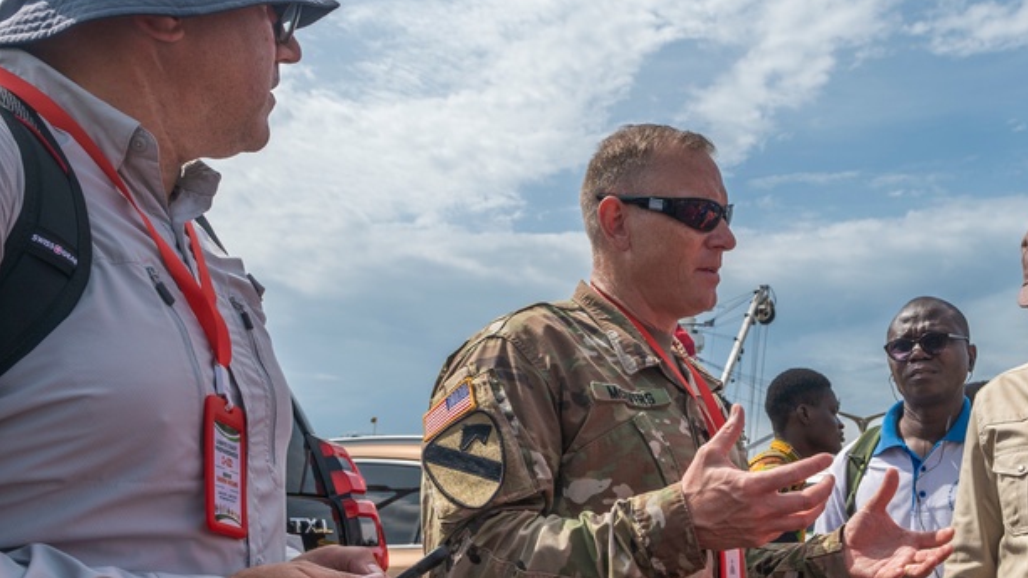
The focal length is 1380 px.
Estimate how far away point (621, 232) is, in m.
1.931
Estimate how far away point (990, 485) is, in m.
2.233
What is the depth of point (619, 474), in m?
1.714
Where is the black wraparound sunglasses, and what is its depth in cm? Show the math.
Location: (683, 210)
Edge pixels: (596, 198), (733, 215)
Span in the image = √((733 − 596)² + (215 − 198)²) = 138 px
Real span ≈ 19.4 cm
Distance = focal length × real span ÷ span in the image = 1380 × 19.4 ÷ 138 = 194.0 cm
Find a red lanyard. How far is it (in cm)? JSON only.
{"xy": [715, 423], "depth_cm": 190.3}
